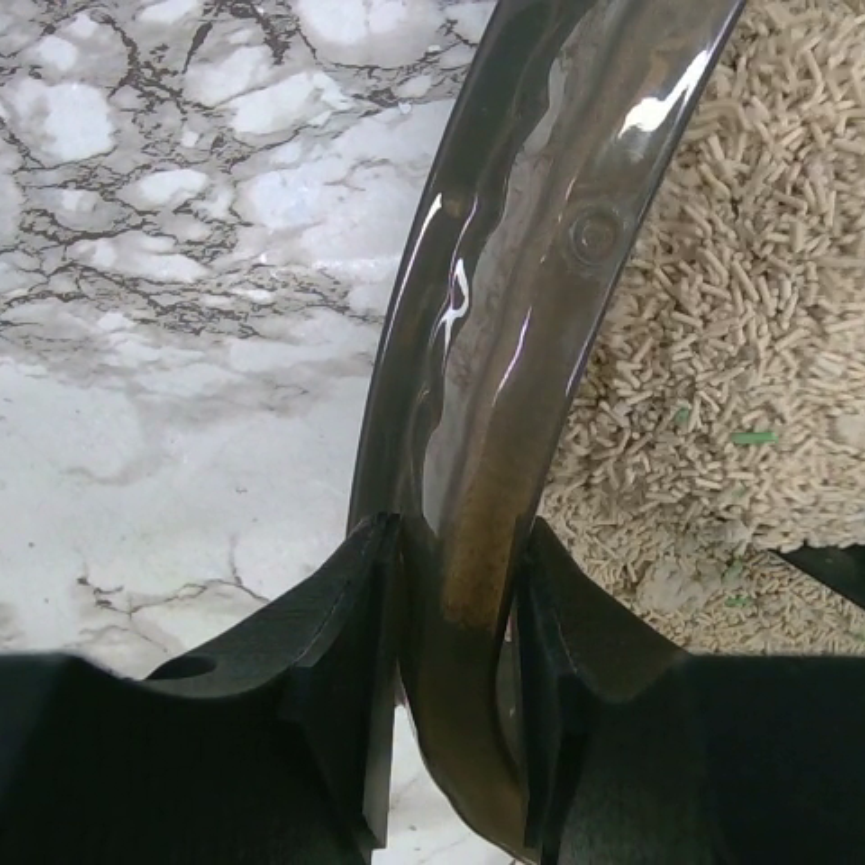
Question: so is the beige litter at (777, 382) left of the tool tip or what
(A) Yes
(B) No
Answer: B

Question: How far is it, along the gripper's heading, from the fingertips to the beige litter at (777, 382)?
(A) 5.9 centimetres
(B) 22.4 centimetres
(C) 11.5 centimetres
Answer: A

